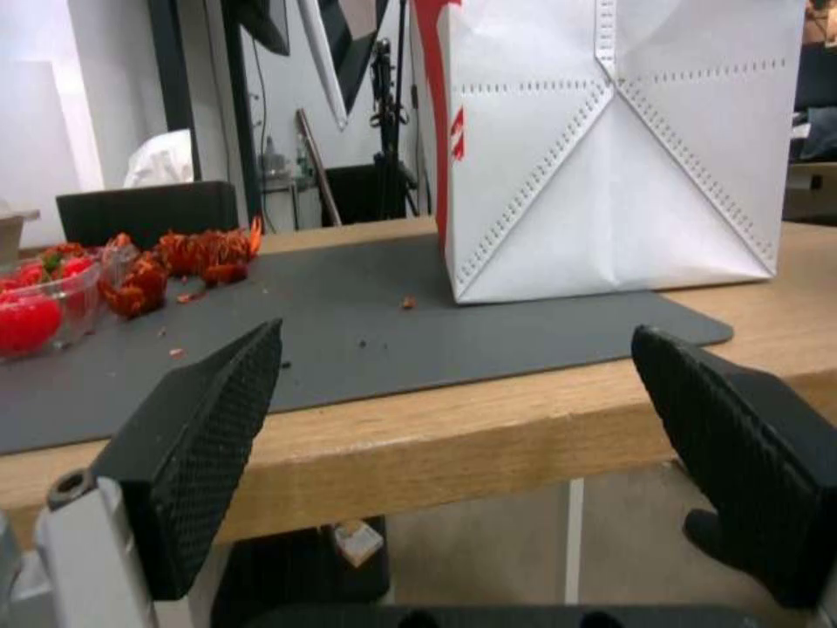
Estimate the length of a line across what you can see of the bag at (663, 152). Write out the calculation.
Actual span ≈ 19.8 cm
Opposite edges: (447, 152), (788, 152)
Apparent span = 788 - 447 = 341 px
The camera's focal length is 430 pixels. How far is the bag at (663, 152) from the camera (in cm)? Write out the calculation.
Distance from the camera = focal length * actual span / apparent span = 430 * 19.8 / 341 = 25.0 cm
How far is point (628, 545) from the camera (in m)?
1.250
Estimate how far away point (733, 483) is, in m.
0.084
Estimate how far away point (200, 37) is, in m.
0.988
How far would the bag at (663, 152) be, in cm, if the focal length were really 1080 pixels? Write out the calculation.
Distance from the camera = focal length * actual span / apparent span = 1080 * 19.8 / 341 = 62.7 cm
